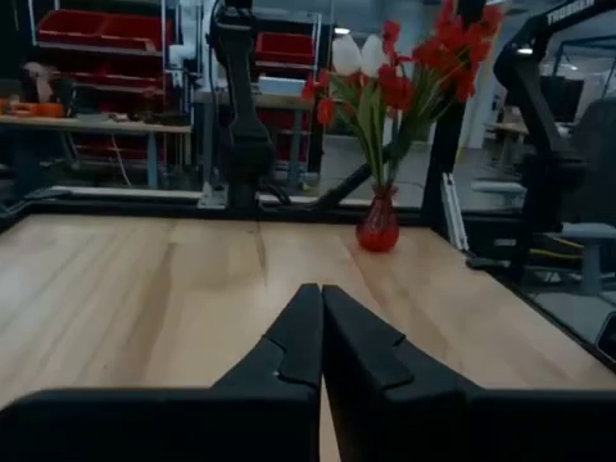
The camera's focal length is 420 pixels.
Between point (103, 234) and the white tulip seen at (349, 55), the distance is 44.5 cm.
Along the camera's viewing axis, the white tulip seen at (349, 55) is 50.2 cm out.
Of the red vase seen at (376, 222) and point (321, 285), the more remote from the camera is the red vase seen at (376, 222).
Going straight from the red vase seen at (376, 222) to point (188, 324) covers 35.2 cm.
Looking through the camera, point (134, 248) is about 59.3 cm away.
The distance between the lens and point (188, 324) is 42.5 cm.
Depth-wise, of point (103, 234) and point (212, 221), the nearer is point (103, 234).
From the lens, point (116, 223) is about 67.8 cm away.
